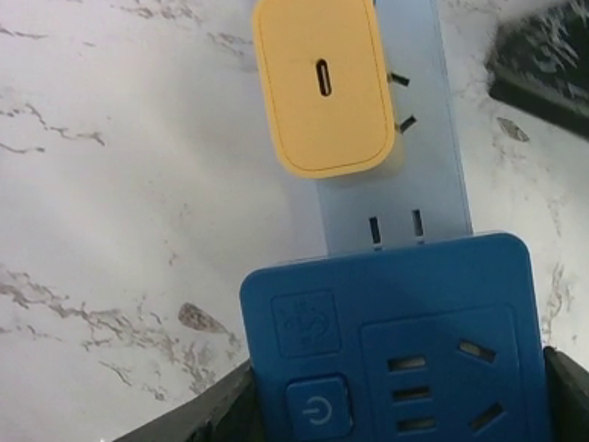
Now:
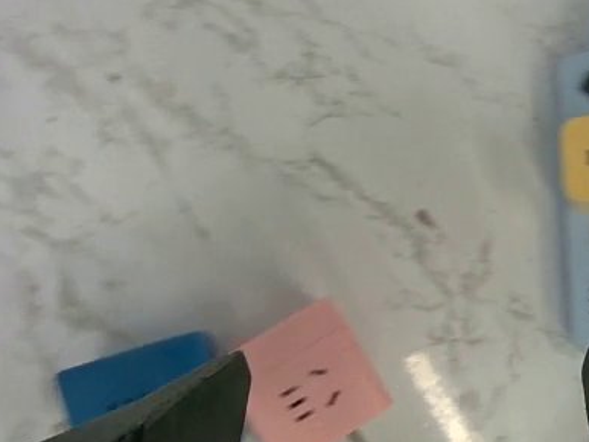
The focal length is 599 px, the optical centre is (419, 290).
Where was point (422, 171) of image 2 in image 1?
[171, 233]
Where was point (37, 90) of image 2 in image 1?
out of view
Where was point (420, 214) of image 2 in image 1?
[186, 311]
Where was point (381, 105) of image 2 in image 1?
[57, 126]
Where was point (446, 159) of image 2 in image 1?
[213, 198]
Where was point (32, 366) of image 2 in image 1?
out of view
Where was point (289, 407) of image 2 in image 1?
out of view
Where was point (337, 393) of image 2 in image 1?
out of view
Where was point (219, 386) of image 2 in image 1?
on the gripper
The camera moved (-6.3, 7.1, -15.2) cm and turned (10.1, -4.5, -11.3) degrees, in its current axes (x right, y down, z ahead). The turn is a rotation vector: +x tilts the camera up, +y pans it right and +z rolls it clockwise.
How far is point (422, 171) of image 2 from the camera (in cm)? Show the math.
Match in image 1: (171, 233)
Lens distortion: small
Corrected for the turn = (171, 233) rotated by (-10.1, 4.5, 11.3) degrees = (231, 297)
Shift in x = 231 - 422 = -191 px
Pixels from centre = 231 - 419 = -188 px
Depth = (focal length × move right - pixels from centre × move ahead) / shift = (599 × (-6.3) - (-188) × (-15.2)) / (-191) = (-3773.7 - 2857.6) / (-191) = -6631.3 / (-191) = 34.7 cm
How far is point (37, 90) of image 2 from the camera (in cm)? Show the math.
Match in image 1: out of view, so can't triangulate
Estimated depth ≈ 30.1 cm
